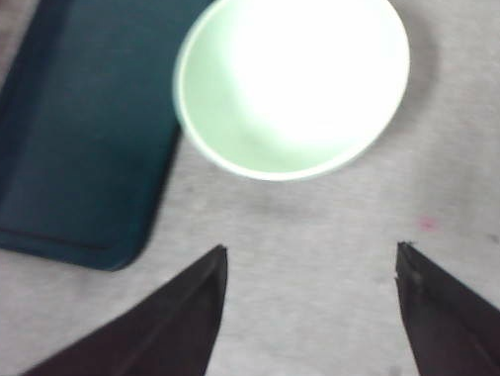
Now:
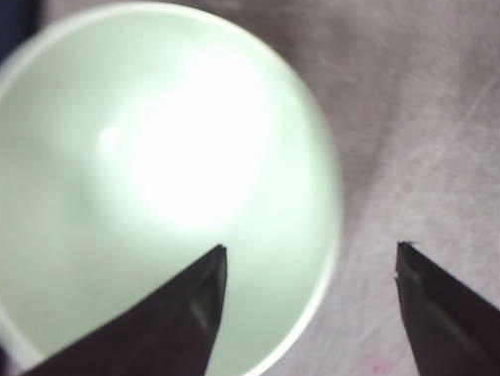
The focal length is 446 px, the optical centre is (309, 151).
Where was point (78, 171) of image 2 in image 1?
[234, 87]
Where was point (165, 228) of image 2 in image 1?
[282, 130]
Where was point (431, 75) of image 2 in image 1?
[462, 35]
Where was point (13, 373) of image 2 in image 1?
[154, 236]
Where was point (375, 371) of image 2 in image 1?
[429, 225]
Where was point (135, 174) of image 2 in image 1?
[265, 99]
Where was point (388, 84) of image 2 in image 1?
[435, 40]
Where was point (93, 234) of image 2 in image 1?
[236, 128]
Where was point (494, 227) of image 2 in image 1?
out of view
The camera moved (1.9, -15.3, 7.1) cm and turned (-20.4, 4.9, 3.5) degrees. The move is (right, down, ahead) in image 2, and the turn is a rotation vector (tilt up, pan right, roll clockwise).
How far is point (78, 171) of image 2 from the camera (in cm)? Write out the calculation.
In image 1: (234, 87)
Lens distortion: small
Without the rotation = (234, 87) rotated by (20.4, -4.9, -3.5) degrees = (172, -88)
Shift in y = -88 - 171 = -259 px
Pixels from centre = -88 - 151 = -239 px
Depth = (focal length * move down - pixels from centre * move ahead) / shift = (446 * (-15.3) - (-239) * 7.1) / (-259) = (-6823.8 - (-1696.9)) / (-259) = -5126.9 / (-259) = 19.8 cm
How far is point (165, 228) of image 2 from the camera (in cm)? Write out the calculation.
In image 1: (282, 130)
Lens distortion: small
Without the rotation = (282, 130) rotated by (20.4, -4.9, -3.5) degrees = (232, -37)
Shift in y = -37 - 228 = -265 px
Pixels from centre = -37 - 151 = -188 px
Depth = (focal length * move down - pixels from centre * move ahead) / shift = (446 * (-15.3) - (-188) * 7.1) / (-265) = (-6823.8 - (-1334.8)) / (-265) = -5489 / (-265) = 20.7 cm
